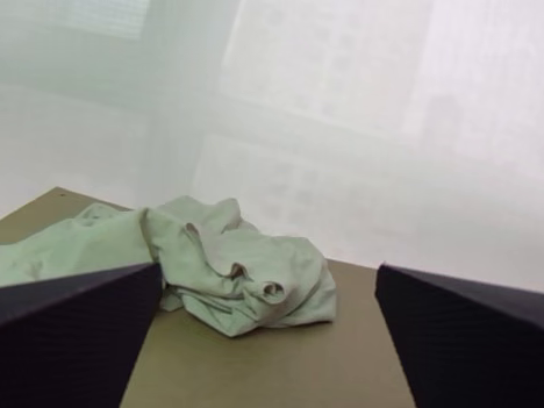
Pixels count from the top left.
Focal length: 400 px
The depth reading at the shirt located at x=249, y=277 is 13.1 inches.
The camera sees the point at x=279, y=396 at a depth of 11.1 inches.
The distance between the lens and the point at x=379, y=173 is 23.1 inches.
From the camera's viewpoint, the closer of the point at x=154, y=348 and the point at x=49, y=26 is the point at x=154, y=348.
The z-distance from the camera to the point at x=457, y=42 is 21.4 inches.
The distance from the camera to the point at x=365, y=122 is 22.3 inches.
